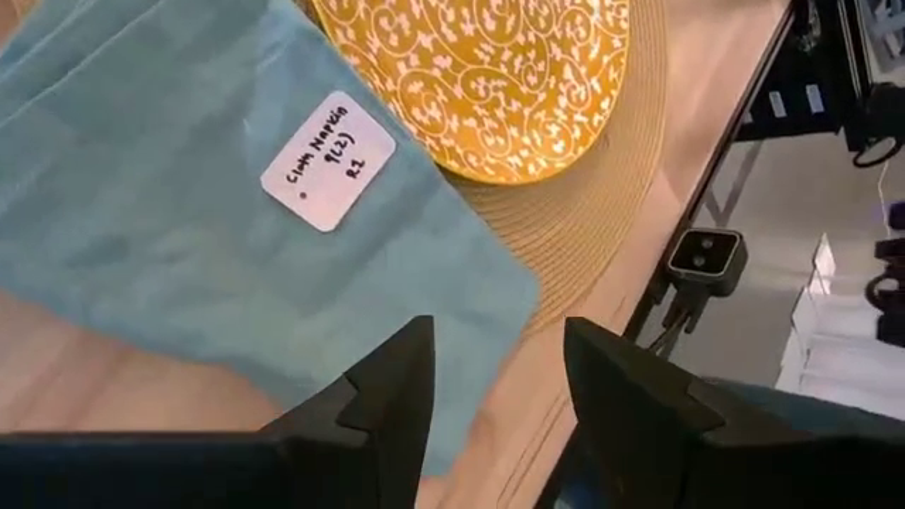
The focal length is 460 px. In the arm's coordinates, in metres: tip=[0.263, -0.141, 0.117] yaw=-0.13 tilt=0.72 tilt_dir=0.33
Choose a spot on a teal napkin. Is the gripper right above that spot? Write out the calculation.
Teal napkin: pixel (161, 91)
Going straight down, the gripper lands at: (315, 291)
Error right in the image ≈ -0.056 m
Error up in the image ≈ 0.076 m
Image right, in the arm's axes = (cos(yaw), sin(yaw)) = (cos(-0.13), sin(-0.13)) = (0.992, -0.130)
Image up, in the arm's axes = (-sin(yaw), cos(yaw)) = (0.130, 0.992)
Move = error right × image right + error up × image up = -0.056 × (0.992, -0.130) + 0.076 × (0.130, 0.992) = (-0.046, 0.083) m
Goal = tip + move = (0.263, -0.141) + (-0.046, 0.083) = (0.217, -0.058) m
Length of the move = √((-0.046)² + 0.083²) = 0.095 m
Lined up (within 0.02 m)? 0.095 ≥ 0.02, so no
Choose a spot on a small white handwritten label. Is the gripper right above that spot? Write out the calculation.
Small white handwritten label: pixel (328, 163)
Going straight down, the gripper lands at: (315, 291)
Error right in the image ≈ 0.004 m
Error up in the image ≈ 0.055 m
Image right, in the arm's axes = (cos(yaw), sin(yaw)) = (cos(-0.13), sin(-0.13)) = (0.992, -0.130)
Image up, in the arm's axes = (-sin(yaw), cos(yaw)) = (0.130, 0.992)
Move = error right × image right + error up × image up = 0.004 × (0.992, -0.130) + 0.055 × (0.130, 0.992) = (0.011, 0.054) m
Goal = tip + move = (0.263, -0.141) + (0.011, 0.054) = (0.274, -0.087) m
Length of the move = √(0.011² + 0.054²) = 0.055 m
Lined up (within 0.02 m)? 0.055 ≥ 0.02, so no
